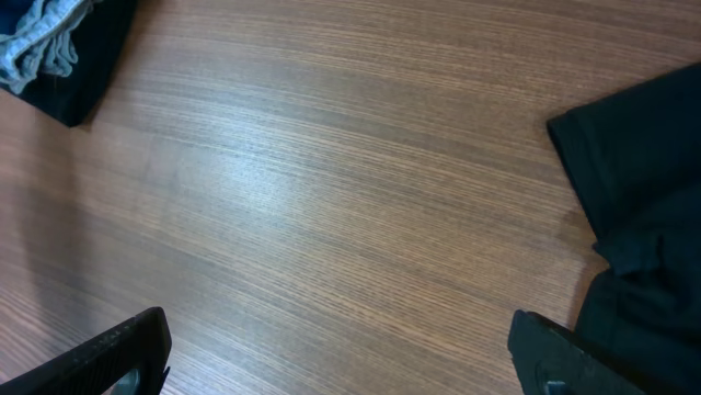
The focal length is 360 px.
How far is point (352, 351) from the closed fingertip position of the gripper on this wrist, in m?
0.215

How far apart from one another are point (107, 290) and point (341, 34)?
13.73 inches

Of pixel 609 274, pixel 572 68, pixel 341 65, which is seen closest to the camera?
pixel 609 274

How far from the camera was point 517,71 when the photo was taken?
0.917ft

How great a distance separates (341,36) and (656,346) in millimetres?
333

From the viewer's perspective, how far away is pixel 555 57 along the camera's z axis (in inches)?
10.73

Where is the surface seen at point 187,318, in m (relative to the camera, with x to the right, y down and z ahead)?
(-0.151, 0.116, 0.336)

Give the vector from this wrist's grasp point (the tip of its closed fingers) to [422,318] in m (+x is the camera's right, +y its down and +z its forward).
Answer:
(0.059, 0.061, 0.183)

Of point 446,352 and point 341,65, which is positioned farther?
point 341,65

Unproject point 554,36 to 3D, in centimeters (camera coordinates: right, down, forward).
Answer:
(16.2, -12.4, 27.4)

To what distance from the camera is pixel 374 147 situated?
30.5 centimetres

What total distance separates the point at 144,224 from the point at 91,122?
0.145 meters

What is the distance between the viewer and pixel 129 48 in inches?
15.67

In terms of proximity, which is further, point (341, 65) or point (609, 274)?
point (341, 65)

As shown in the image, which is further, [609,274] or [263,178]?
[263,178]

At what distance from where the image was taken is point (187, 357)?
0.332 m

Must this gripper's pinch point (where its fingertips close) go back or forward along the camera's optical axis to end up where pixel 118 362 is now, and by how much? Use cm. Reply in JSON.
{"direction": "back", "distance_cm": 2.2}

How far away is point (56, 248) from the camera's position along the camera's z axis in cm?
39.4

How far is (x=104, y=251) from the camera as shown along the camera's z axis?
374 mm

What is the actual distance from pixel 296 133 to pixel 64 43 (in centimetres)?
27.1

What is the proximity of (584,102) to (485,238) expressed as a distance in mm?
125

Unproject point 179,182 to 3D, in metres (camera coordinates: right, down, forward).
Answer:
(-0.169, -0.014, 0.357)

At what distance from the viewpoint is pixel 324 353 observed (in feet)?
0.970

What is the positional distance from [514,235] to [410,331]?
0.109m

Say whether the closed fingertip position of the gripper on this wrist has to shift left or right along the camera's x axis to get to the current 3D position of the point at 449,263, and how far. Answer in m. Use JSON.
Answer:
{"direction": "right", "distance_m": 0.080}

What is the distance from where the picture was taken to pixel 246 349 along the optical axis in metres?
0.316

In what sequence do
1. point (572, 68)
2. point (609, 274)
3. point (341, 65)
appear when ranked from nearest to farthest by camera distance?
point (609, 274) < point (572, 68) < point (341, 65)
